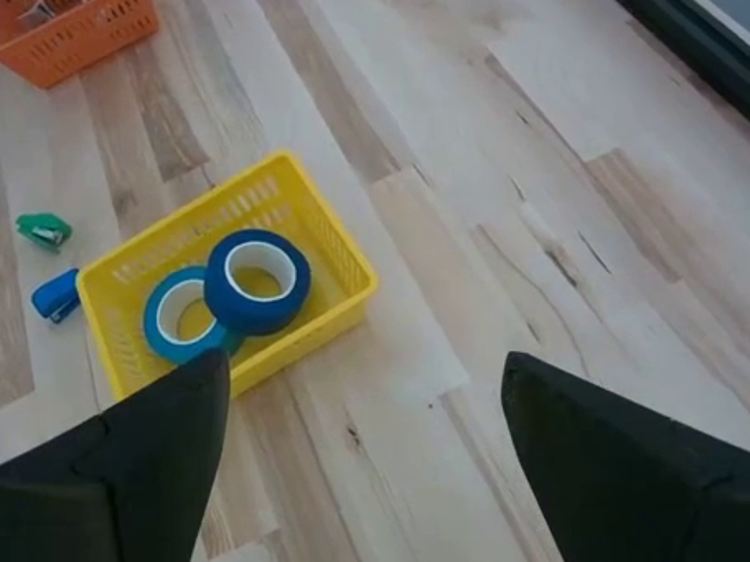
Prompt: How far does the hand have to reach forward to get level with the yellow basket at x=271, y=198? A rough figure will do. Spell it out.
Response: ten inches

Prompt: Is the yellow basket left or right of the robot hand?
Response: left

